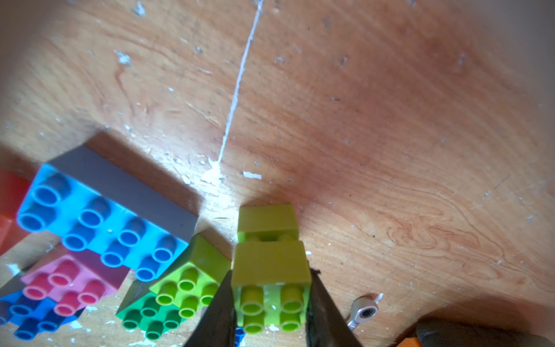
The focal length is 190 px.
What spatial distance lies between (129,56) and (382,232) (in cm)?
16.5

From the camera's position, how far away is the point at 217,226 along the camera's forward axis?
119 mm

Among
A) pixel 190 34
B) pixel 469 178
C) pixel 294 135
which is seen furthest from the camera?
pixel 469 178

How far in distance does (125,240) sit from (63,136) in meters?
0.05

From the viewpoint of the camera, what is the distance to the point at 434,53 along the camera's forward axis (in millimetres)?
88

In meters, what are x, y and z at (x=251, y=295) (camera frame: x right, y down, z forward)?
(-0.008, 0.046, 0.077)

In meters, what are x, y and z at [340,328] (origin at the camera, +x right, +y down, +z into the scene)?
(0.022, 0.048, 0.063)

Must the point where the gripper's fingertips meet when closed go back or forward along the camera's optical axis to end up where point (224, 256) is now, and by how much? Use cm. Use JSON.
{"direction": "forward", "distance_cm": 3.3}

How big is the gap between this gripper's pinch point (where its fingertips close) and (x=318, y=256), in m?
0.05

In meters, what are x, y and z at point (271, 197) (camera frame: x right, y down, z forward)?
(0.000, 0.014, 0.113)

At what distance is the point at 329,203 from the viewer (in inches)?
4.64

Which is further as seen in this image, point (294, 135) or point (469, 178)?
point (469, 178)

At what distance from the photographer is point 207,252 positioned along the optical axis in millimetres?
118

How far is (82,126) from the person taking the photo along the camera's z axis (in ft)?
0.29

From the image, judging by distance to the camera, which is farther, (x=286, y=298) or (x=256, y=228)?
(x=256, y=228)

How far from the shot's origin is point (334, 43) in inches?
3.27

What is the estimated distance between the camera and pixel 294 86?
0.09 metres

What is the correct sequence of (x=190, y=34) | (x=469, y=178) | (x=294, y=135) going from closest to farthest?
(x=190, y=34) < (x=294, y=135) < (x=469, y=178)

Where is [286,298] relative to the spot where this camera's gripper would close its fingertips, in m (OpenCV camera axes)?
(0.005, -0.003, -0.017)

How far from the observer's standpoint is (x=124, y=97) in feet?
0.28

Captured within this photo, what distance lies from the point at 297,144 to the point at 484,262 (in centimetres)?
18.5

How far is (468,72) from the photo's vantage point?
93 millimetres

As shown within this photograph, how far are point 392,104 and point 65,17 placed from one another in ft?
0.46

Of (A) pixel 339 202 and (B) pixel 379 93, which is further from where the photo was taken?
(A) pixel 339 202

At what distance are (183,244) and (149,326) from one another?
0.07 m

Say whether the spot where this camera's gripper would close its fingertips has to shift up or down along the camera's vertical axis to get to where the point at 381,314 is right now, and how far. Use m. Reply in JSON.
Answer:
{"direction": "down", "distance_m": 0.070}

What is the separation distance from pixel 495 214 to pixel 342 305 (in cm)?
12.6
